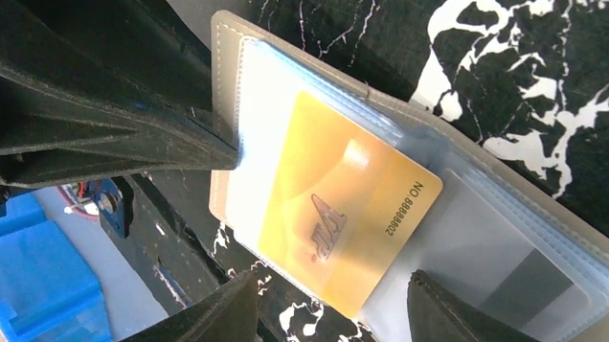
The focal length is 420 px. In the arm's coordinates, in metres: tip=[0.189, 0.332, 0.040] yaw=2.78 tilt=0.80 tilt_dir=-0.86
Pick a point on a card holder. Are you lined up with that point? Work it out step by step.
Card holder: at (505, 247)
Where the gripper would land, going straight down: (356, 260)
Gap right in the picture ~ 0.050 m
Gap up in the picture ~ 0.024 m
Picture right, in the arm's axes = (cos(yaw), sin(yaw)) = (cos(2.78), sin(2.78)) = (-0.935, 0.354)
Picture up, in the arm's axes = (-sin(yaw), cos(yaw)) = (-0.354, -0.935)
Move = gap right * picture right + gap up * picture up = 0.050 * (-0.935, 0.354) + 0.024 * (-0.354, -0.935) = (-0.055, -0.005) m
New position = tip + move = (0.189, 0.332) + (-0.055, -0.005) = (0.134, 0.327) m
Length of the move = sqrt((-0.055)**2 + (-0.005)**2) = 0.055 m
Lined up (within 0.02 m)? 0.055 >= 0.02, so no
